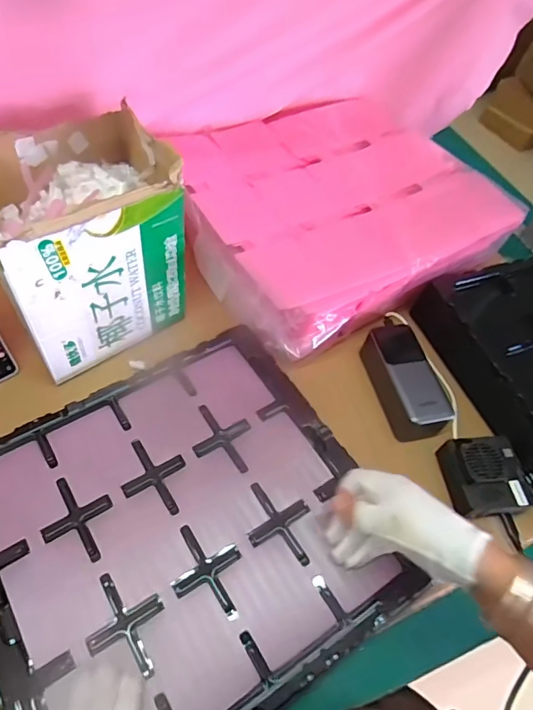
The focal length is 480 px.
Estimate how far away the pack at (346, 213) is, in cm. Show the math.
Edges: (217, 300), (467, 166)
Actual size ≈ 37.3 cm
Apparent size = √((467 − 217)² + (300 − 166)²) = 284 px
Distance from the camera = focal length × actual size ÷ apparent size = 480 × 37.3 ÷ 284 = 63.0 cm
